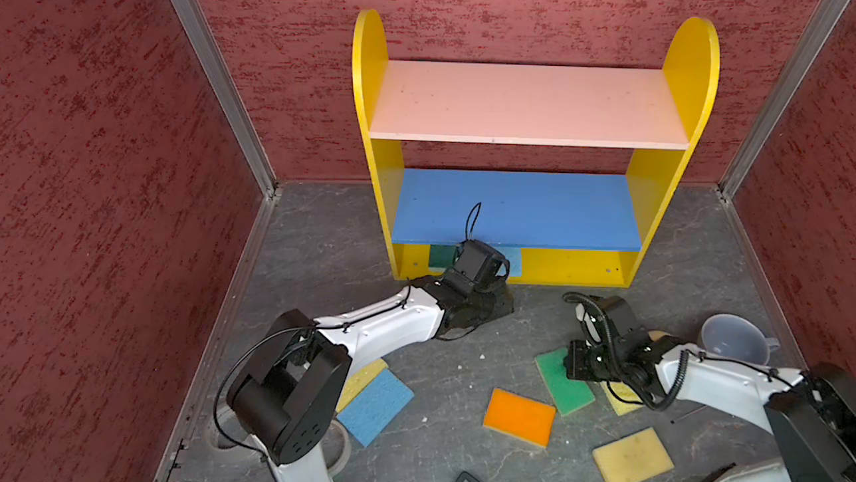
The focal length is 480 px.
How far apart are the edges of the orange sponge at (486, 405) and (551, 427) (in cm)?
12.2
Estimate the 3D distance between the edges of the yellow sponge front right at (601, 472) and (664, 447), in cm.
11.7
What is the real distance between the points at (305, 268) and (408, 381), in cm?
36.6
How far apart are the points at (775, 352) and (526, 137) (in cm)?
61.6
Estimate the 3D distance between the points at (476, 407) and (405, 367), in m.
0.157
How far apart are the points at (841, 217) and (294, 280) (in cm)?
109.9
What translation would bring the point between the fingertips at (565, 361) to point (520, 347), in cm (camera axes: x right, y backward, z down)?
-8.3, -3.4, -1.9
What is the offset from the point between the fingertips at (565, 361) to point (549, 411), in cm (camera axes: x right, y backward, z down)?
-3.9, 5.6, 7.4
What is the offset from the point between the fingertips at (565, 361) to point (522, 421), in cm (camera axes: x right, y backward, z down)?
-8.9, 6.6, 8.8
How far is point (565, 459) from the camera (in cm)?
82.3
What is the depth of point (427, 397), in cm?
88.7
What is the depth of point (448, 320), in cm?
65.9
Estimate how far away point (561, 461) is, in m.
0.820
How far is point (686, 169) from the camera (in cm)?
77.4
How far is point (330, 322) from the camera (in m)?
0.523
